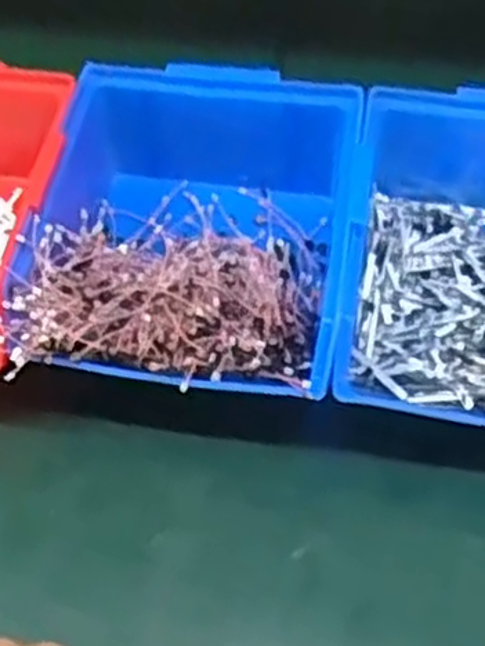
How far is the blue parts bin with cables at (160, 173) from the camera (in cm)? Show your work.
Edges: (11, 260), (337, 301)
Real span ≈ 13.5 cm
Span in the image = √((337 − 11)² + (301 − 260)²) = 329 px
Focal length ≈ 920 px
Distance = focal length × real span ÷ span in the image = 920 × 13.5 ÷ 329 = 37.8 cm
